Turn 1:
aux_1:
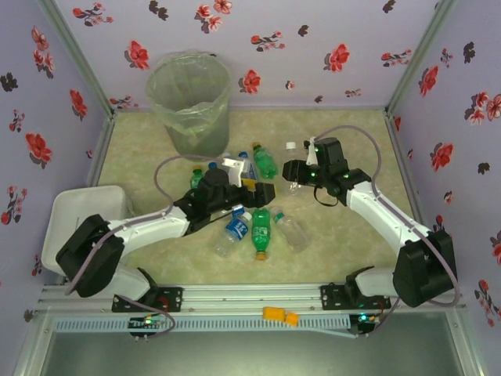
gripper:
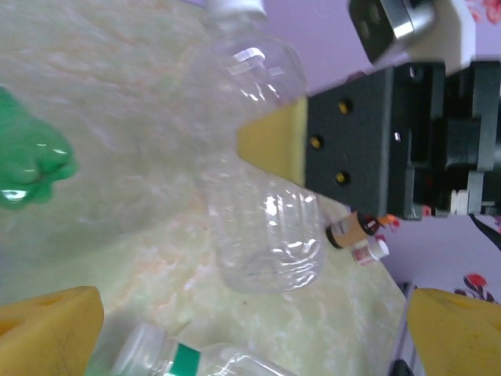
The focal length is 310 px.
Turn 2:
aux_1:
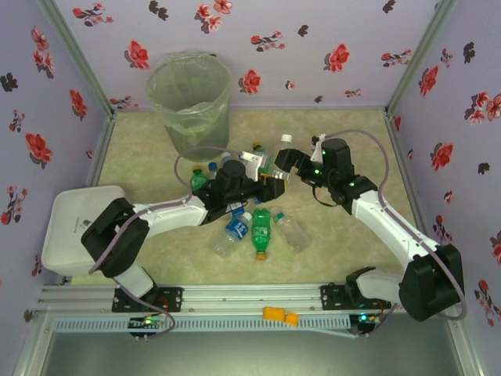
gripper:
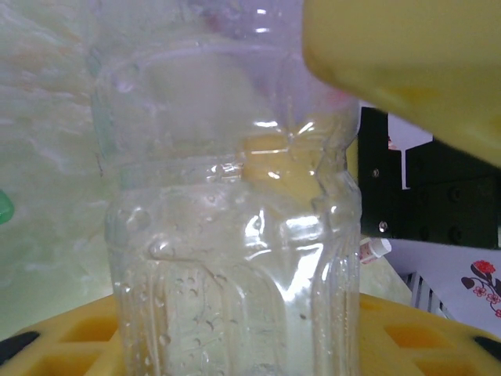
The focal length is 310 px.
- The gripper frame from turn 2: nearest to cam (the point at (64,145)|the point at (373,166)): the point at (373,166)
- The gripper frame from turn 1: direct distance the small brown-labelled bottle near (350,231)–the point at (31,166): 411 mm
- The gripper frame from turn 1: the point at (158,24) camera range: 489 mm
